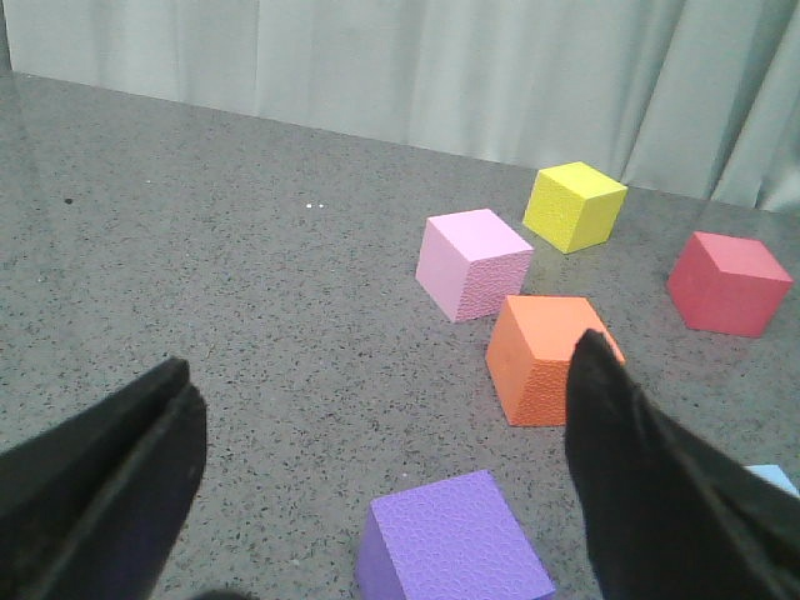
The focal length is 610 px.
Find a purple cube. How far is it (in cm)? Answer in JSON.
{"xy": [450, 545], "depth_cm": 25.6}
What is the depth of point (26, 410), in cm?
34.6
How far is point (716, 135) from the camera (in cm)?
68.1
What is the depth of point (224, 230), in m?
0.52
